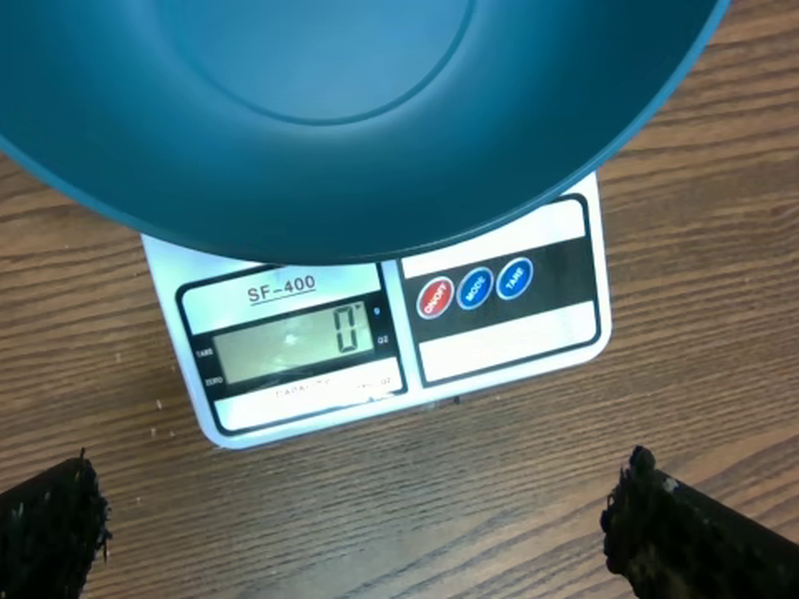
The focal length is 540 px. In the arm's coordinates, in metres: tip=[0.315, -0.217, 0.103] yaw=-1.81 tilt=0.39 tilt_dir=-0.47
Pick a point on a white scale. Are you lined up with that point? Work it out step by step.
White scale: at (320, 346)
Spot straight below the gripper: (341, 377)
Offset right in the image ≈ -0.008 m
Offset up in the image ≈ 0.010 m
Image right, in the arm's axes = (cos(yaw), sin(yaw)) = (cos(-1.81), sin(-1.81)) = (-0.237, -0.972)
Image up, in the arm's axes = (-sin(yaw), cos(yaw)) = (0.972, -0.237)
Move = offset right × image right + offset up × image up = -0.008 × (-0.237, -0.972) + 0.010 × (0.972, -0.237) = (0.012, 0.005) m
New position = tip + move = (0.315, -0.217) + (0.012, 0.005) = (0.327, -0.212) m
Distance to move = √(0.012² + 0.005²) = 0.013 m
Lined up (within 0.02 m)? 0.013 < 0.02, so yes
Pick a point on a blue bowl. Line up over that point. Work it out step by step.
Blue bowl: at (308, 132)
Spot straight below the gripper: (341, 377)
Offset right in the image ≈ -0.011 m
Offset up in the image ≈ 0.081 m
Image right, in the arm's axes = (cos(yaw), sin(yaw)) = (cos(-1.81), sin(-1.81)) = (-0.237, -0.972)
Image up, in the arm's axes = (-sin(yaw), cos(yaw)) = (0.972, -0.237)
Move = offset right × image right + offset up × image up = -0.011 × (-0.237, -0.972) + 0.081 × (0.972, -0.237) = (0.081, -0.009) m
New position = tip + move = (0.315, -0.217) + (0.081, -0.009) = (0.396, -0.226) m
Distance to move = √(0.081² + (-0.009)²) = 0.081 m
Already lined up (within 0.02 m)? 0.081 ≥ 0.02, so no
